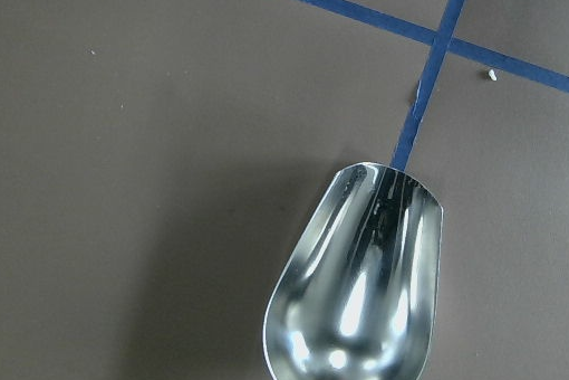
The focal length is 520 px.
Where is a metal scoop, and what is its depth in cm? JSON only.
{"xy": [349, 315], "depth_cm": 31.4}
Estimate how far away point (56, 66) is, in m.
0.34
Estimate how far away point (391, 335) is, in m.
0.31
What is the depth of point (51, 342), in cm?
34.1
